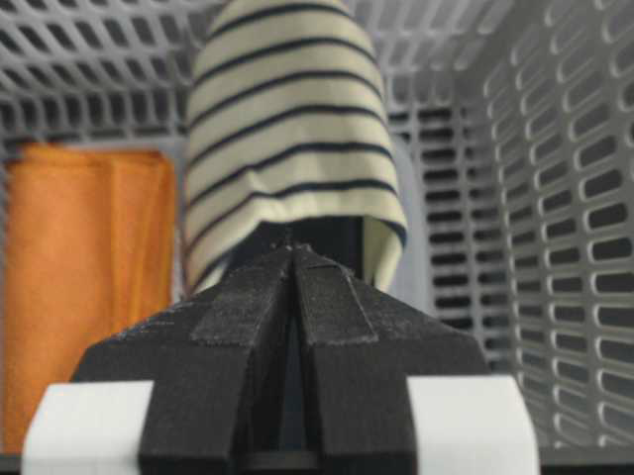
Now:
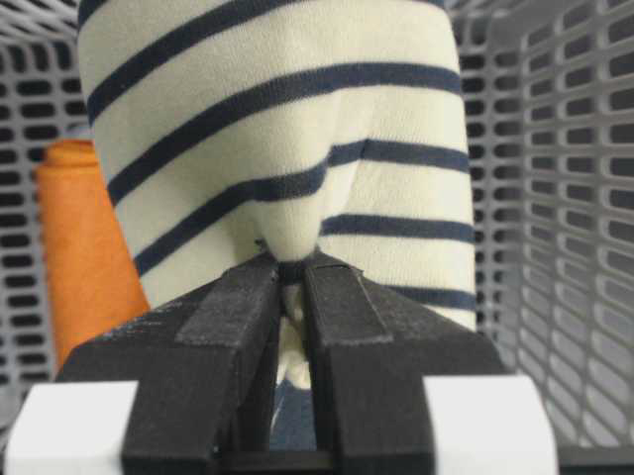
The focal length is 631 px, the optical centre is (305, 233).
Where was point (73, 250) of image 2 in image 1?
[39, 251]
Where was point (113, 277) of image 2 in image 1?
[78, 281]
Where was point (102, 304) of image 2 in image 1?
[64, 310]
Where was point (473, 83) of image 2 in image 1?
[442, 140]
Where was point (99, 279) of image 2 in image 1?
[63, 283]
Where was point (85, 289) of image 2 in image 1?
[48, 294]
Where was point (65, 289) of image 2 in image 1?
[27, 294]
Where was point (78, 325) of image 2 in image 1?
[36, 334]
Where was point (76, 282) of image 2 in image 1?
[39, 286]
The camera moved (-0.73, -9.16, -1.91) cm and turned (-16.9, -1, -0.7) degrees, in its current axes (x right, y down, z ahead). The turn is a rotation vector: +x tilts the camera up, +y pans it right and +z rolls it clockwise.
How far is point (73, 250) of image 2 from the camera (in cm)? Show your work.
Match in image 1: (39, 251)
Lens distortion: small
With the camera's turn undone = (39, 251) rotated by (16.9, 1, 0.7) degrees = (43, 58)
Parallax in y = 58 - 250 = -192 px
Pixels from centre = 58 - 233 = -175 px
Depth = (focal length × move down - pixels from centre × move ahead) / parallax = (631 × (-9.16) - (-175) × (-1.91)) / (-192) = (-5779.96 - 334.25) / (-192) = -6114.21 / (-192) = 31.8 cm
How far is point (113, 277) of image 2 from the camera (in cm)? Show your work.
Match in image 1: (78, 281)
Lens distortion: small
With the camera's turn undone = (78, 281) rotated by (16.9, 1, 0.7) degrees = (86, 90)
Parallax in y = 90 - 277 = -187 px
Pixels from centre = 90 - 233 = -143 px
Depth = (focal length × move down - pixels from centre × move ahead) / parallax = (631 × (-9.16) - (-143) × (-1.91)) / (-187) = (-5779.96 - 273.13) / (-187) = -6053.09 / (-187) = 32.4 cm
